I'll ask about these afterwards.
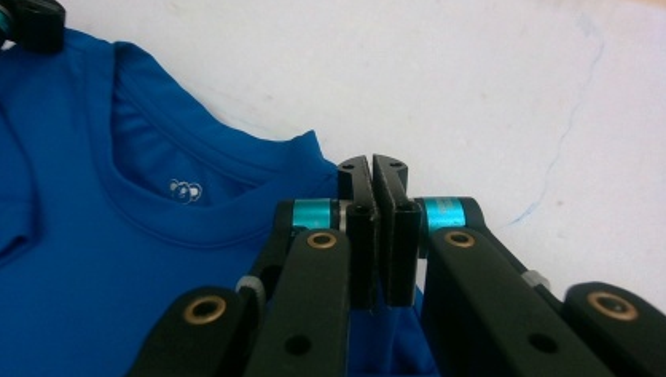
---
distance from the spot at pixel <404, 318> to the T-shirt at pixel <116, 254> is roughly 12.7 cm
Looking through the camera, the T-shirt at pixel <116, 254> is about 15.5 cm away.
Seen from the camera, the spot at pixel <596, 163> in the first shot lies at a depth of 16.2 cm.
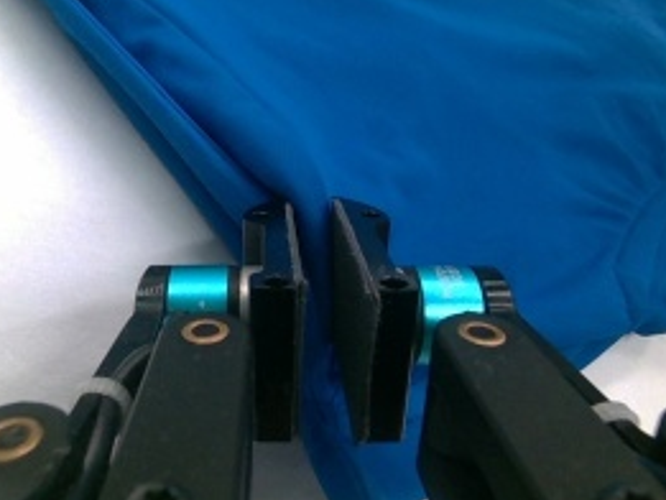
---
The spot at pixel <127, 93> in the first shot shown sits 19.1 cm from the camera.
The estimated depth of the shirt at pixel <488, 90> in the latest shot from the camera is 18.8 cm.
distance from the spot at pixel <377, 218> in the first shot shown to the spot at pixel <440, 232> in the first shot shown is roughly 1.7 cm
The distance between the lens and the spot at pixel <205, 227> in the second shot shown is 10.6 cm.
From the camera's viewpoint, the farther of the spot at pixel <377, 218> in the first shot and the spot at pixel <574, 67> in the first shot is the spot at pixel <574, 67> in the first shot.
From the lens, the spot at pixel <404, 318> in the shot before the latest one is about 11.4 cm away.
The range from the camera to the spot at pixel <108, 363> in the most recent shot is 7.1 cm.
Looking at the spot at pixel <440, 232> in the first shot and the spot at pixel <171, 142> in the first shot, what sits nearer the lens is the spot at pixel <440, 232> in the first shot.
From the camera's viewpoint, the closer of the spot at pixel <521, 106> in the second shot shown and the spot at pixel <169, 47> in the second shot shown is the spot at pixel <169, 47> in the second shot shown.
